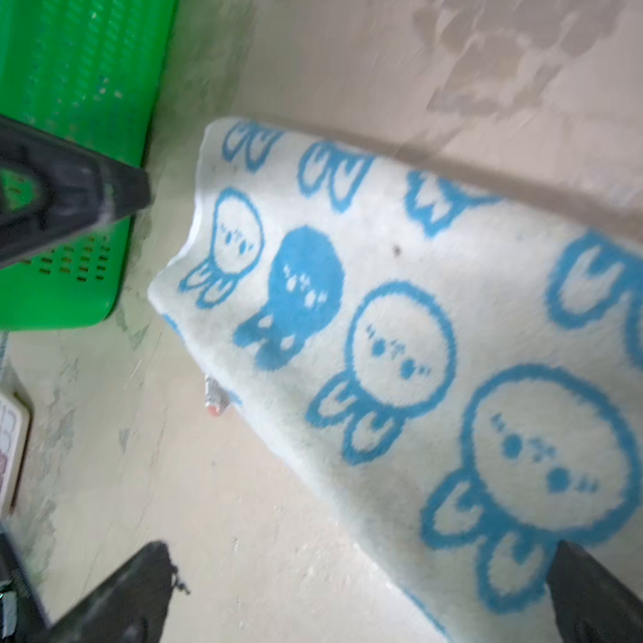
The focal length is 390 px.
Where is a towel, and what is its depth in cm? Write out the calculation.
Pixel: (505, 380)
Edges: (412, 598), (550, 213)
Size in the image = √((550 - 412)² + (598 - 213)²) = 409 px
True size ≈ 12.3 cm
Depth = focal length × true size / size in the image = 390 × 12.3 / 409 = 11.7 cm
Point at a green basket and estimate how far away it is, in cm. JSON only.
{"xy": [58, 64], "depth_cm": 25.9}
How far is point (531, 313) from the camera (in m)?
0.125
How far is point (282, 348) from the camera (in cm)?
18.5
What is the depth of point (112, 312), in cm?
33.5
